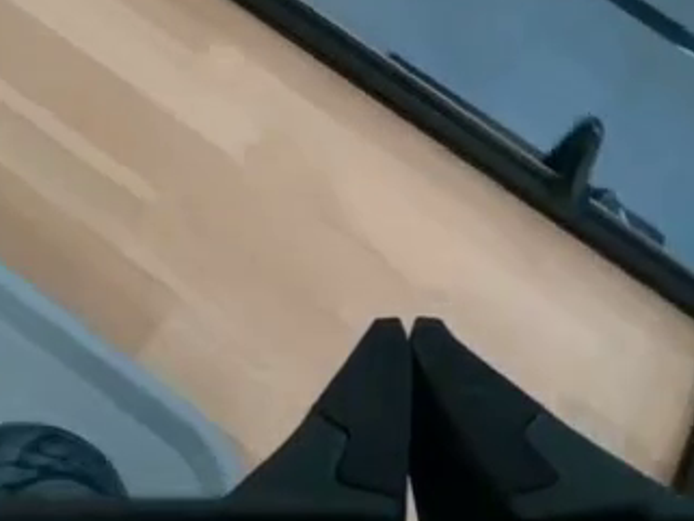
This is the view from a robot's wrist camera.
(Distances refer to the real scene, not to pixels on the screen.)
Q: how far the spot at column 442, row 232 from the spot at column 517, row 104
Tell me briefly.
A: Around 119.2 cm.
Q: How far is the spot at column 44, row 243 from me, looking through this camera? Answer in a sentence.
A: It's roughly 41.7 cm from the lens.
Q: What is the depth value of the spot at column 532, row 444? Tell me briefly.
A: About 6.8 cm.
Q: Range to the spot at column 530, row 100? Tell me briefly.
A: Around 158.4 cm.
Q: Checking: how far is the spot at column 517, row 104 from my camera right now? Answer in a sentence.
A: It's roughly 157.1 cm from the lens.
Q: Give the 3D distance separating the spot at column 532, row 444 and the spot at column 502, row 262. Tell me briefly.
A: ~41.7 cm
